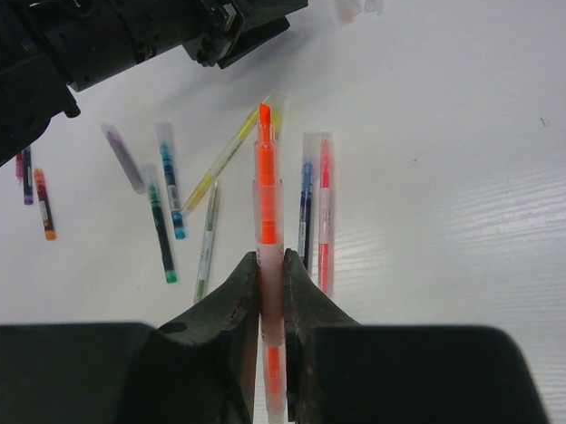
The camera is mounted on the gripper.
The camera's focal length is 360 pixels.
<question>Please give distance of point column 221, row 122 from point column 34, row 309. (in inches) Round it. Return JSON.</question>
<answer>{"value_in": 14}</answer>
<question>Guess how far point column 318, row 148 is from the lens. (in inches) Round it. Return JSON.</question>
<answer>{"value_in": 13}</answer>
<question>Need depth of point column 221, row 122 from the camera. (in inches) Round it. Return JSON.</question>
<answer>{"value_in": 15}</answer>
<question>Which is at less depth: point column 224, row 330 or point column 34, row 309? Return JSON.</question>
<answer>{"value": "point column 224, row 330"}</answer>
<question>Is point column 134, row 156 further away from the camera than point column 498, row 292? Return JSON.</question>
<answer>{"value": true}</answer>
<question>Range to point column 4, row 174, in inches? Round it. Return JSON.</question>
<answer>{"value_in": 22}</answer>
